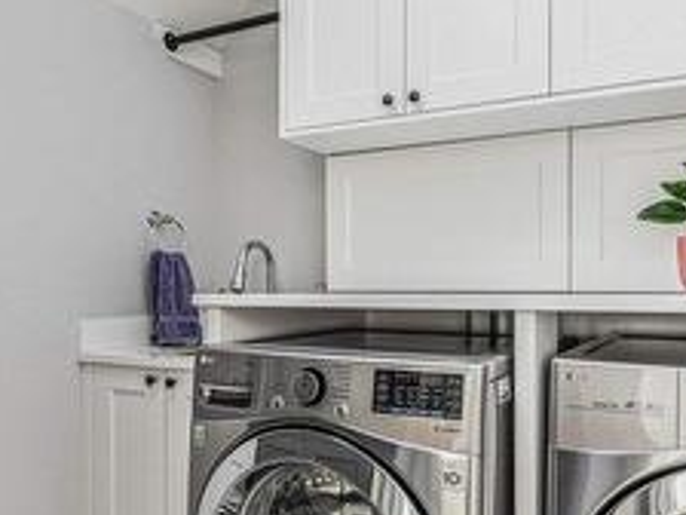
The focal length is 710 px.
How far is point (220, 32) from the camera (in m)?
2.352
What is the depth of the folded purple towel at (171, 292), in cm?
232.0
